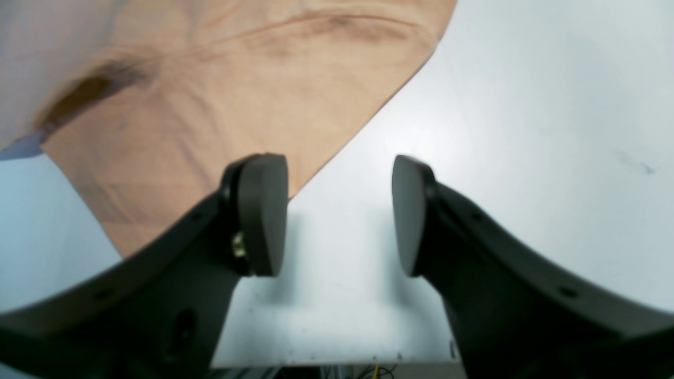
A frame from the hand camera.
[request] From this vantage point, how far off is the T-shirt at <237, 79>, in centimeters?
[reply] Its depth is about 16.5 cm.
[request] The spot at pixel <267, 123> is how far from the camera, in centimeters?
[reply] The depth is 15.9 cm.
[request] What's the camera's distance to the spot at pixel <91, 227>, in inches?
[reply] The camera is 6.7 in from the spot at pixel <91, 227>.
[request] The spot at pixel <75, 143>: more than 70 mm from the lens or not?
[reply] yep
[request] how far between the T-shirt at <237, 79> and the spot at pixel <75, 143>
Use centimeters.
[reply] It's about 10.9 cm.
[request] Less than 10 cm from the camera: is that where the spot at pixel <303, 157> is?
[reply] nope
